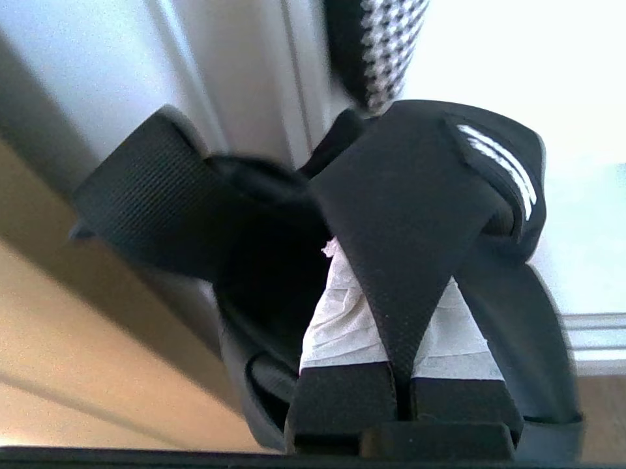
which nearer point (223, 435) vs point (561, 280):
Point (223, 435)
which nearer point (98, 425) vs point (602, 438):
Point (98, 425)
which nearer point (154, 412) vs point (203, 373):
Point (203, 373)
